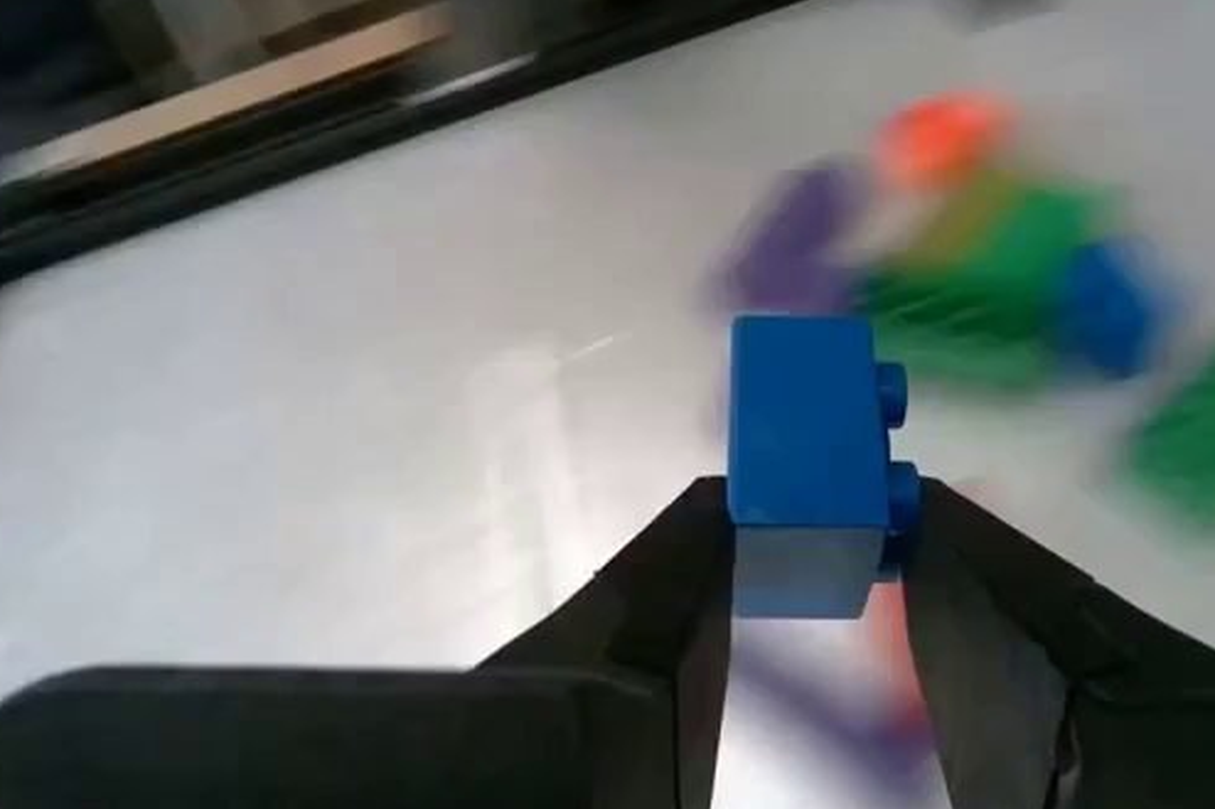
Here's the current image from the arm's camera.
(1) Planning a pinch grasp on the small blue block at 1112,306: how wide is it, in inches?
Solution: 1.2 inches
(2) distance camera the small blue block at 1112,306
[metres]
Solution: 0.235 metres
